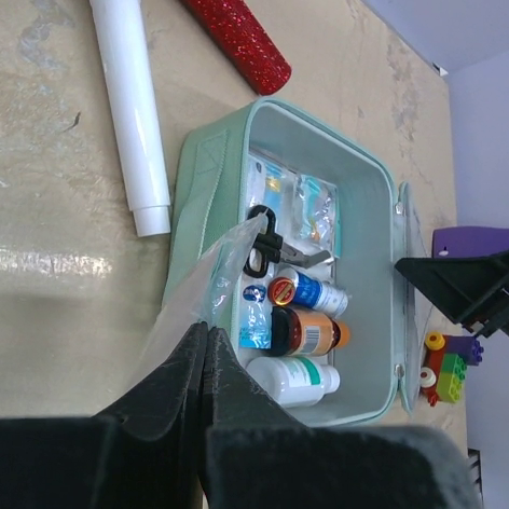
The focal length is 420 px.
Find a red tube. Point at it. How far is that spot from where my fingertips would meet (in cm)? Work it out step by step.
Where the fingertips would meet: at (208, 331), depth ≈ 14.8 cm
Red tube: at (241, 43), depth ≈ 38.4 cm
Ahead = object depth − fingertip depth = 38.4 − 14.8 = 23.6 cm
Right of the fingertips ≈ 1.7 cm
Down from the fingertips ≈ -22.5 cm
Distance = √(ahead² + right² + down²) = √(23.6² + 1.7² + (-22.5)²) = 32.7 cm
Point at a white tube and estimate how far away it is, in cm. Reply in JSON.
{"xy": [129, 108], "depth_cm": 29.8}
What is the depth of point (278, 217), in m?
0.386
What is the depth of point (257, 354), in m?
0.377
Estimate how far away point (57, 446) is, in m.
0.032
